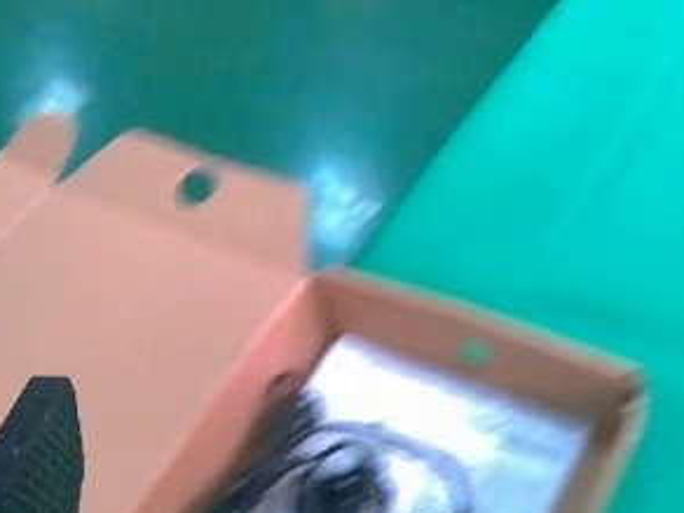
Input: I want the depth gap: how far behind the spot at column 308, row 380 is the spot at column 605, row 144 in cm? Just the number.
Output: 8.8
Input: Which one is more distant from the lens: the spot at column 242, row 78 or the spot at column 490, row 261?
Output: spot at column 242, row 78
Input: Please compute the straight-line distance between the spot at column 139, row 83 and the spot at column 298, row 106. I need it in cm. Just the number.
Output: 11.5
